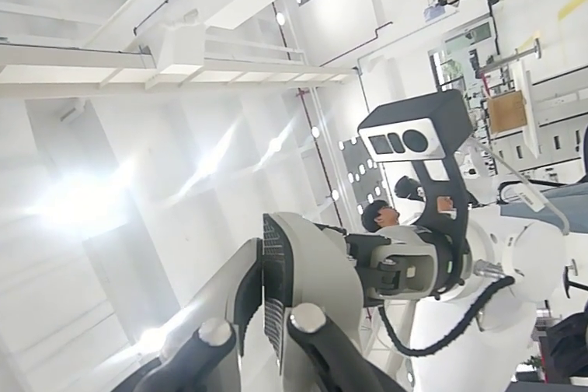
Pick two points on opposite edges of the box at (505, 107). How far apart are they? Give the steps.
Actual span: about 25.4 cm
Edges: (504, 93), (509, 130)
Span in pixels = sqrt((509 - 504)^2 + (130 - 93)^2) = 37 px
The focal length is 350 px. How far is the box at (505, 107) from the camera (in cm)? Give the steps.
Distance = focal length * actual span / span in pixels = 350 * 25.4 / 37 = 240.3 cm
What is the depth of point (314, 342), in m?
0.083
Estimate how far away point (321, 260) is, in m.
0.102
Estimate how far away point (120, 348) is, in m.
4.686
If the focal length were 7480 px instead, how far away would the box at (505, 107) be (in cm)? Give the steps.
Distance = focal length * actual span / span in pixels = 7480 * 25.4 / 37 = 5134.9 cm
